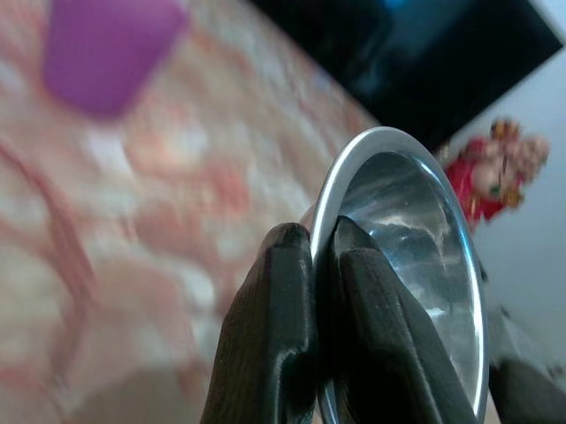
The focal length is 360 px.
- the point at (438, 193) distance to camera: 0.157 metres.
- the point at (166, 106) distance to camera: 0.301 metres.
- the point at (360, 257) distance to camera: 0.073 metres.
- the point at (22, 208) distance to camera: 0.170 metres.
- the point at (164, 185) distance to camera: 0.241 metres.
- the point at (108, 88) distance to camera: 0.213 metres.
